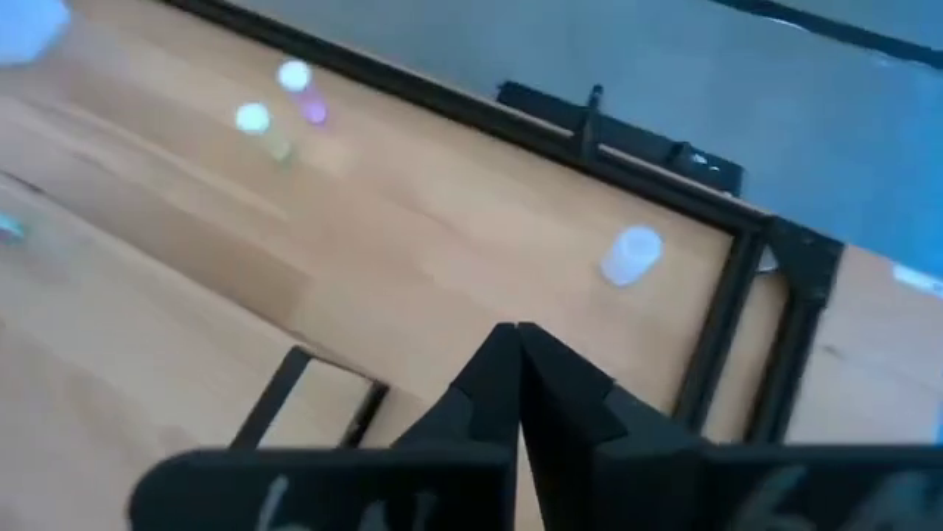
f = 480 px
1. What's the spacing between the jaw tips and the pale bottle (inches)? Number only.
10.8
